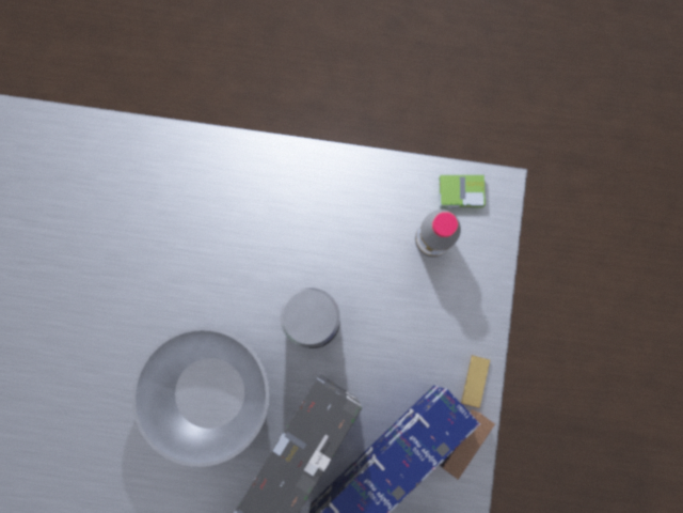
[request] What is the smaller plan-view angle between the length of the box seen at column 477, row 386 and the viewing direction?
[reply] 14°
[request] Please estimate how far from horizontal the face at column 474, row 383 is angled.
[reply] 0°
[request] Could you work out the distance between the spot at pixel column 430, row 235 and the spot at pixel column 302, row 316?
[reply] 7.6 inches
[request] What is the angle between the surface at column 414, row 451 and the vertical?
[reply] 90°
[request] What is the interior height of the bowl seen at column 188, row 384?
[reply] 2.4 inches
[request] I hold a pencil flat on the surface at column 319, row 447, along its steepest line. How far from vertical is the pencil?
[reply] 90°
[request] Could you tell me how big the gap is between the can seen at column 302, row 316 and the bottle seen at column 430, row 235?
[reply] 5.5 inches
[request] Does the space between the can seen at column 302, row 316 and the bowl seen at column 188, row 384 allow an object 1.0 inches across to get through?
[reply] yes
